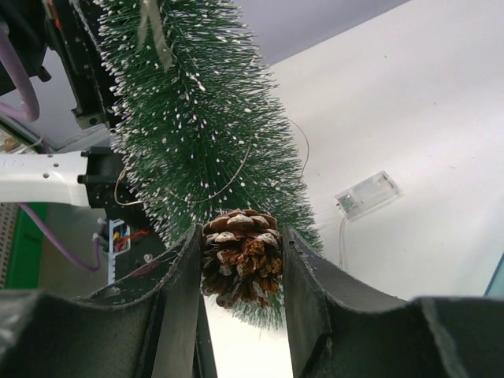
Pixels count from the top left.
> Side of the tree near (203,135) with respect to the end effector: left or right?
left
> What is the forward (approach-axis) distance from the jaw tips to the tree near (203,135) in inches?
1.8
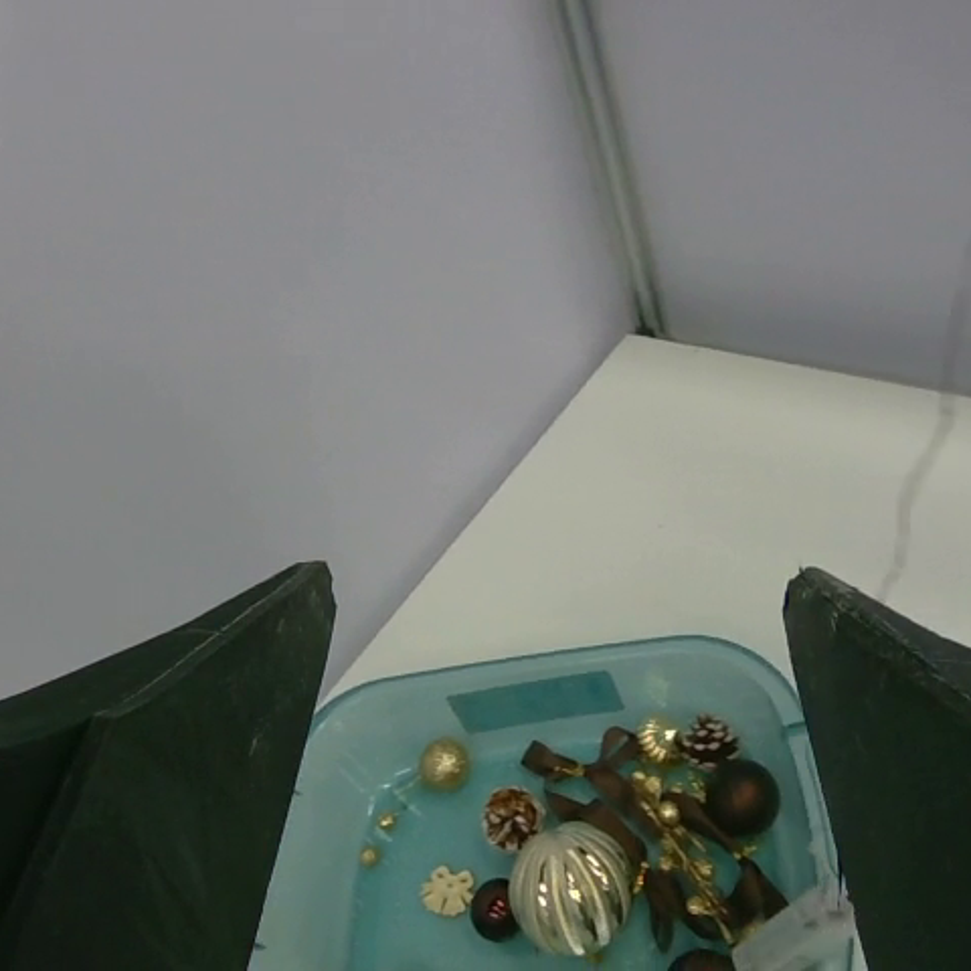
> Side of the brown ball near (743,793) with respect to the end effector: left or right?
right
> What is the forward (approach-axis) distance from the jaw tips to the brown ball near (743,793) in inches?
3.6
